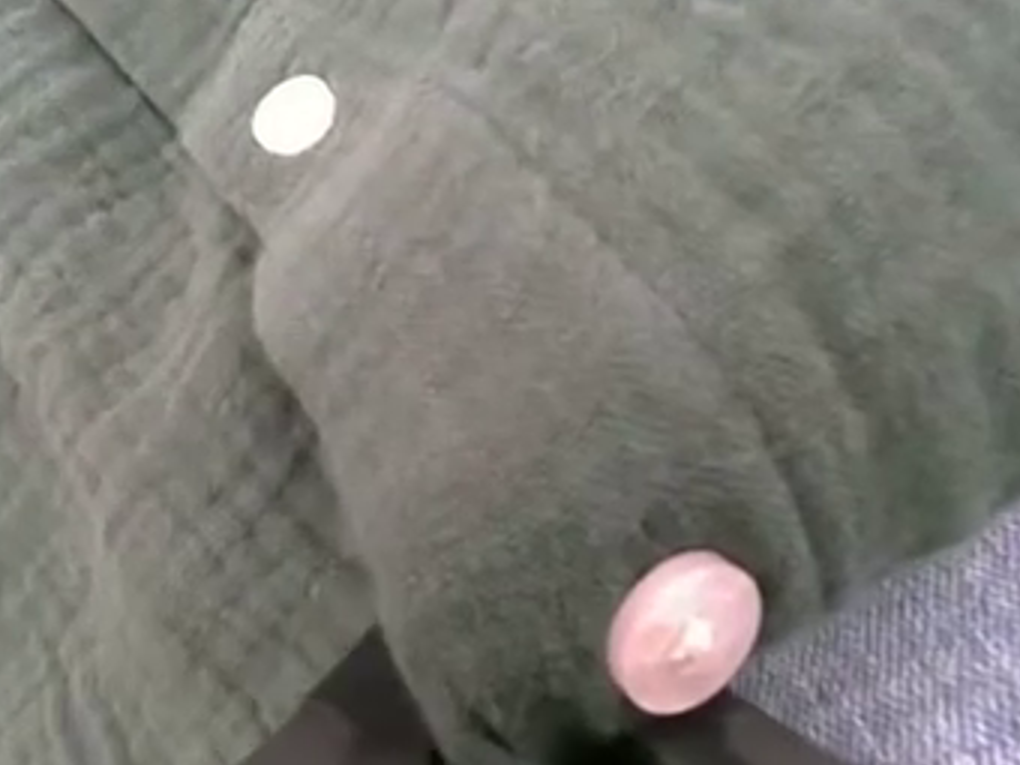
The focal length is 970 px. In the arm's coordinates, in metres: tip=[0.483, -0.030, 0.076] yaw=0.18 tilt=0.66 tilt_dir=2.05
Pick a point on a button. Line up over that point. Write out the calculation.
Button: at (688, 622)
Spot straight below the gripper: (489, 638)
Offset right in the picture ≈ 0.019 m
Offset up in the picture ≈ -0.002 m
Picture right, in the arm's axes = (cos(yaw), sin(yaw)) = (cos(0.18), sin(0.18)) = (0.984, 0.179)
Picture up, in the arm's axes = (-sin(yaw), cos(yaw)) = (-0.179, 0.984)
Move = offset right * picture right + offset up * picture up = 0.019 * (0.984, 0.179) + (-0.002) * (-0.179, 0.984) = (0.019, 0.001) m
New position = tip + move = (0.483, -0.030) + (0.019, 0.001) = (0.502, -0.029) m
Distance to move = sqrt(0.019^2 + 0.001^2) = 0.019 m
Lined up already (within 0.02 m)? 0.019 < 0.02, so yes
